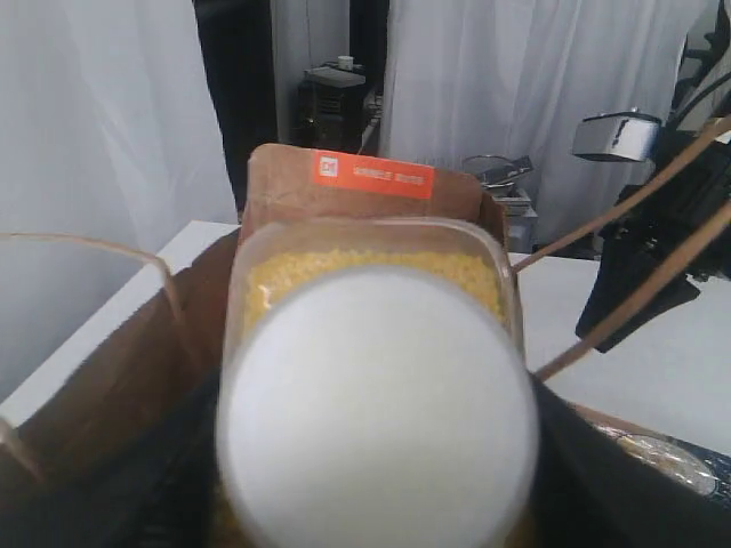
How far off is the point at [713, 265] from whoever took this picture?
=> 11.4in
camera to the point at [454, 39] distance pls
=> 68.9in
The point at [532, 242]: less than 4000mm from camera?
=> yes
